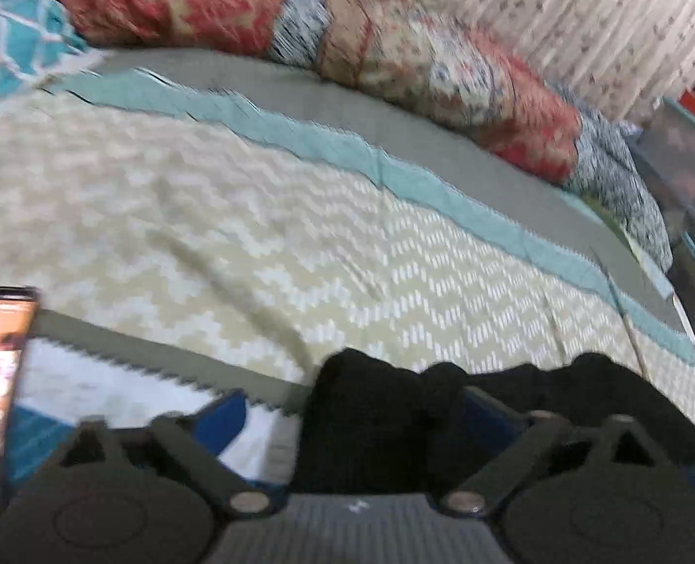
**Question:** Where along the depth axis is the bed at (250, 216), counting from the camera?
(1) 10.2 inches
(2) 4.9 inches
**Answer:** 1

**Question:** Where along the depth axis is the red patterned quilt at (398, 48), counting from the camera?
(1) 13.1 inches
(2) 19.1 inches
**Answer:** 2

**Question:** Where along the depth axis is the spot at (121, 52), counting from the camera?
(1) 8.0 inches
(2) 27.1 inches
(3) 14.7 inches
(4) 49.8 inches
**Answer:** 3

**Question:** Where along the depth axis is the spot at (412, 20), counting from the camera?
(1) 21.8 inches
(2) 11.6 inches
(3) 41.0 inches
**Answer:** 1

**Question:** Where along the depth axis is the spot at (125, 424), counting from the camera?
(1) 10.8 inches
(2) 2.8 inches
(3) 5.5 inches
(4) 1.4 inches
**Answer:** 3

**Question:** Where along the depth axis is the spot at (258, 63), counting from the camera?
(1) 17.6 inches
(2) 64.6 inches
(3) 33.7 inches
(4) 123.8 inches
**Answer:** 1

